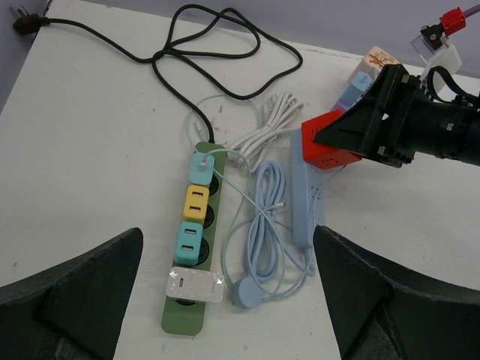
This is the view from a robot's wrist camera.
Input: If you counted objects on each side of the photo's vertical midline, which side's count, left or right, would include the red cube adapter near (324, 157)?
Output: Right
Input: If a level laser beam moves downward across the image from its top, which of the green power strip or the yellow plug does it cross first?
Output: The yellow plug
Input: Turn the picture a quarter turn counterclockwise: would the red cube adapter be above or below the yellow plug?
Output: Above
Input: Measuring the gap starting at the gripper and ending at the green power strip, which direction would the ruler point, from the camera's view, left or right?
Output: Left
